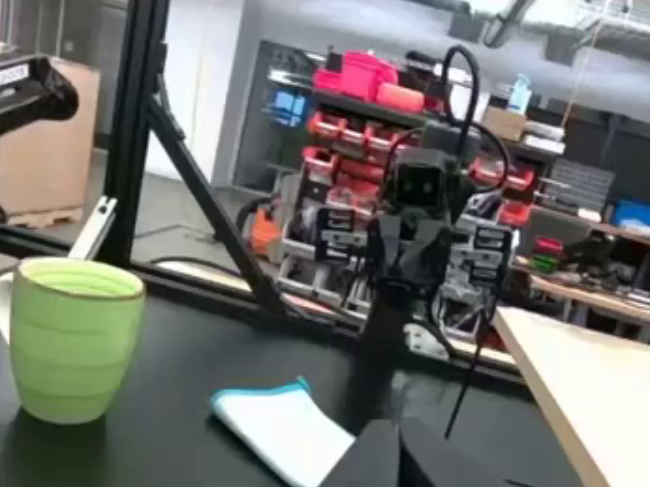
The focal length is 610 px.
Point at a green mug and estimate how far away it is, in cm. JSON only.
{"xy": [64, 299], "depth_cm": 40.7}
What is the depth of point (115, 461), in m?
0.420
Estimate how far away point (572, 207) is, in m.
2.739
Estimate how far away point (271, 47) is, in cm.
408.1
